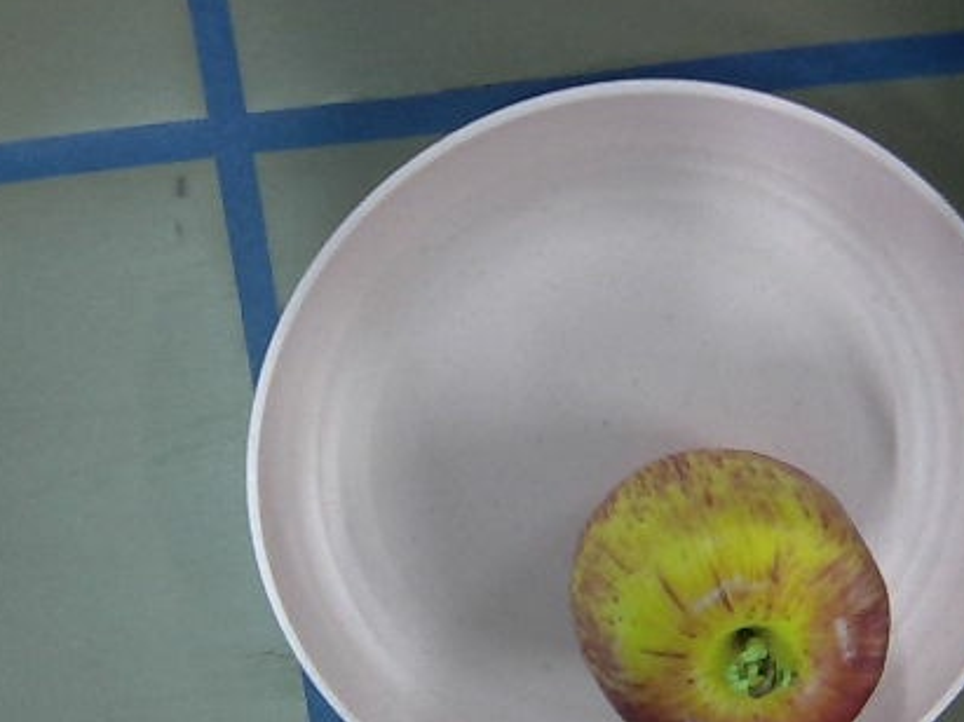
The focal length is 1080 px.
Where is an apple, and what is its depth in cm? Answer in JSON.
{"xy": [730, 601], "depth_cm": 22.9}
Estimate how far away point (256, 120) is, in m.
0.276
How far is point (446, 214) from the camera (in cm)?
26.8
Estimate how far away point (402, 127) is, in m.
0.276
